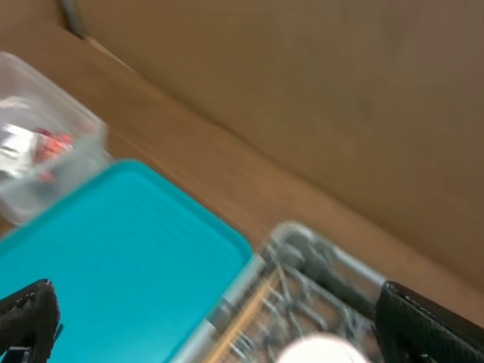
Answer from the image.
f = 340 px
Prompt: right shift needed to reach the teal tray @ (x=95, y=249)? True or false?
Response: False

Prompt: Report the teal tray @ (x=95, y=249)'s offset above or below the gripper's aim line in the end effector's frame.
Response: 23.3 centimetres down

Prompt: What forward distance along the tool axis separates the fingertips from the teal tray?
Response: 33.2 centimetres

